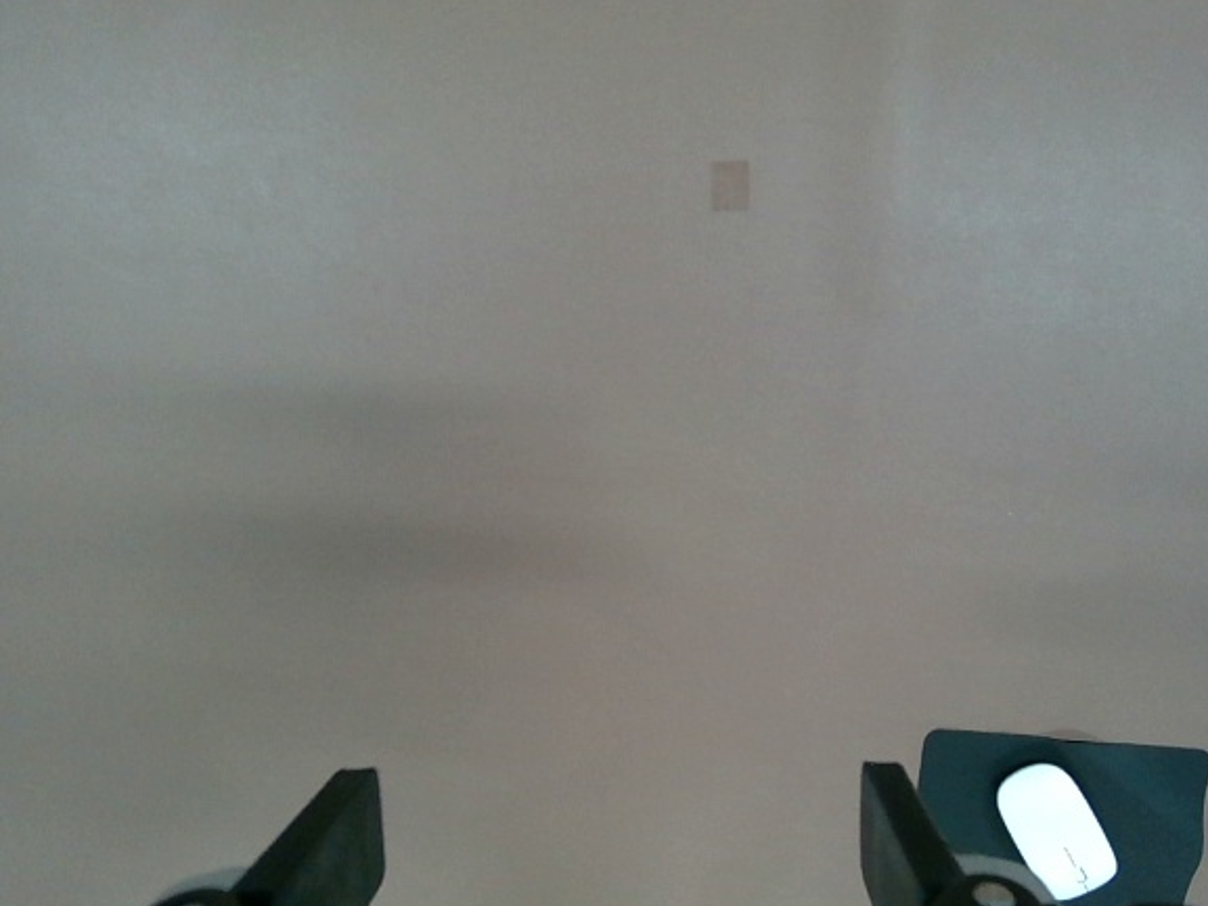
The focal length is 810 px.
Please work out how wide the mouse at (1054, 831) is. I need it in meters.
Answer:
0.06
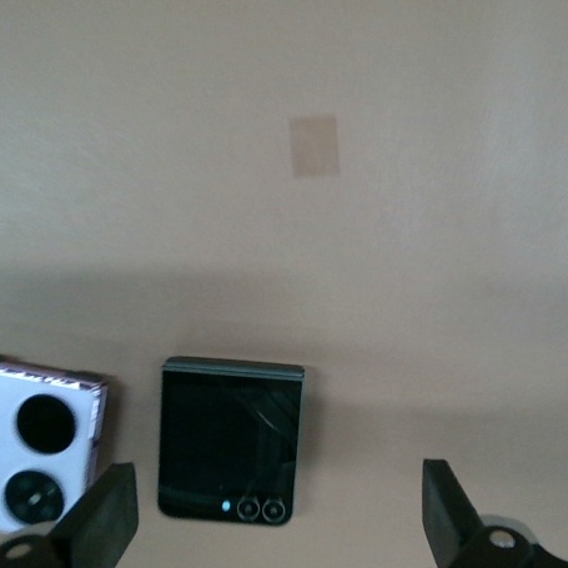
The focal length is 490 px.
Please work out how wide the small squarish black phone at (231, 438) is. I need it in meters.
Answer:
0.07
